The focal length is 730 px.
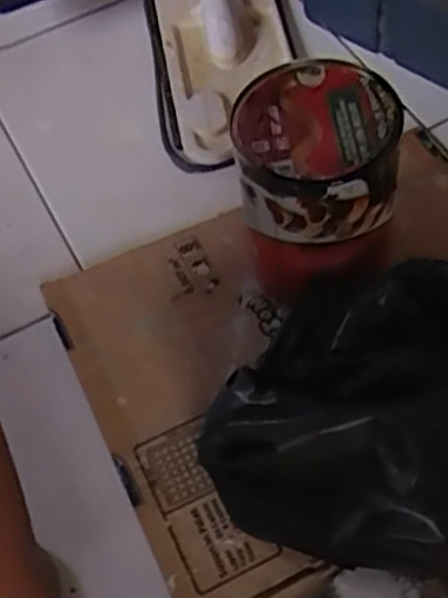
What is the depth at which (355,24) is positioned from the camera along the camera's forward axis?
651mm

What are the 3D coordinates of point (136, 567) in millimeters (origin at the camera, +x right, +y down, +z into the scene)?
(-53, 161, 429)

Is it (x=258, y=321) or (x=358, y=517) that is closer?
(x=358, y=517)

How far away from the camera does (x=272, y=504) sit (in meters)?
0.408

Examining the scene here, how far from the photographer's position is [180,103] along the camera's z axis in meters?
0.638

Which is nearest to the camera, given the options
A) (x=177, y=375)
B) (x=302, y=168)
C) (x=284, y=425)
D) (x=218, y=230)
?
(x=284, y=425)

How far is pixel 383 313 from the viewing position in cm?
40.8

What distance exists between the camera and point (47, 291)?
54.7 centimetres

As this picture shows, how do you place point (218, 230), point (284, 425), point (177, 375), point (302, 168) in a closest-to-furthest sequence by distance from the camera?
point (284, 425) → point (302, 168) → point (177, 375) → point (218, 230)

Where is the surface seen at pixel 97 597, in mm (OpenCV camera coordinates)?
(-75, 177, 424)

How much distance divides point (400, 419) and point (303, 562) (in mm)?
122

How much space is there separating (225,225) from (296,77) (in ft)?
0.461

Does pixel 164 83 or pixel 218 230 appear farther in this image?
pixel 164 83

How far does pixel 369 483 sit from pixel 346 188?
158 mm

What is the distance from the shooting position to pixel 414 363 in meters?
0.374

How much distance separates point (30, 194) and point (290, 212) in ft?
0.954

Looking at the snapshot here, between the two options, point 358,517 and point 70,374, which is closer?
point 358,517

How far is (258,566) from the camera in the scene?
0.416m

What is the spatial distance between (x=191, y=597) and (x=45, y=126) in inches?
17.97

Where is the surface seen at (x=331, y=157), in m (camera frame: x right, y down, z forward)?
(0.062, -0.080, 0.426)

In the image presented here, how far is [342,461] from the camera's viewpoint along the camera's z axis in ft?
1.225

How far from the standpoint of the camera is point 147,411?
0.480 m

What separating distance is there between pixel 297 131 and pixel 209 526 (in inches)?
9.53
